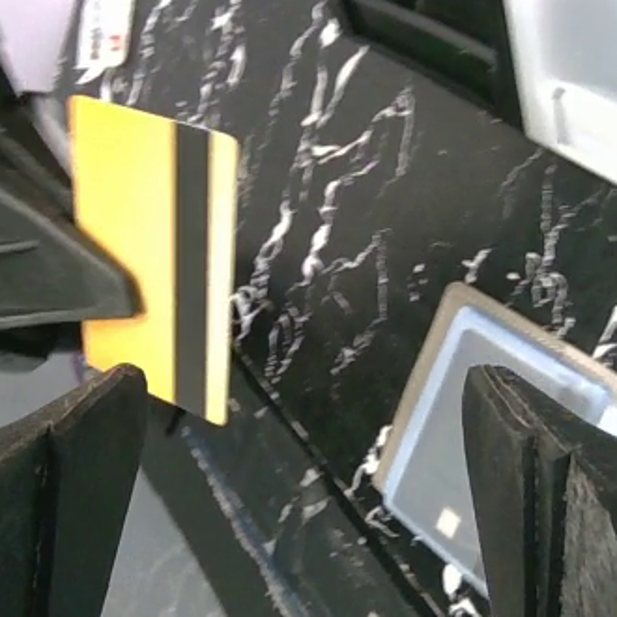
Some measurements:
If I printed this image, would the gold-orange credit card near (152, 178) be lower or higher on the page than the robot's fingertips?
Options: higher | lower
higher
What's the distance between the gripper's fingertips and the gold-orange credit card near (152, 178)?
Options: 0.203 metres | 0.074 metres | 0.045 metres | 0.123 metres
0.074 metres
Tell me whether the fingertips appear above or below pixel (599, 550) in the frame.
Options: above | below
above
